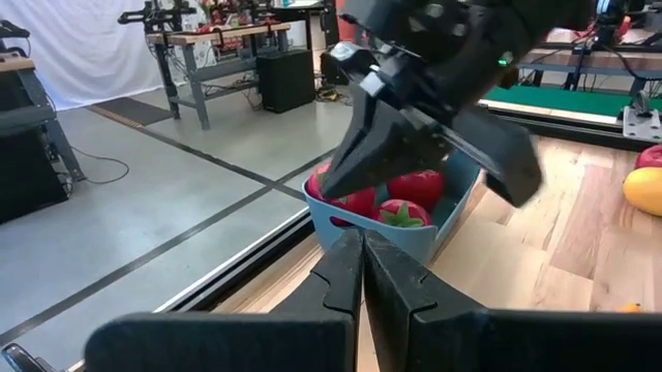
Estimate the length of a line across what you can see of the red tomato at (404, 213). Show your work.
True size ≈ 5.1 cm
Endpoints: (373, 213), (427, 213)
Size in pixels = 427 − 373 = 54 px
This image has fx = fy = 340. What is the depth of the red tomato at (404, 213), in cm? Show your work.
Depth = focal length × true size ÷ size in pixels = 340 × 5.1 ÷ 54 = 32.1 cm
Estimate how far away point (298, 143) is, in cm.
306.9
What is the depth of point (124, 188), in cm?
245.9
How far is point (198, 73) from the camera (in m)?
3.451
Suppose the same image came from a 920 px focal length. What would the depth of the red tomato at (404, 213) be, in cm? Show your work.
Depth = focal length × true size ÷ size in pixels = 920 × 5.1 ÷ 54 = 86.9 cm
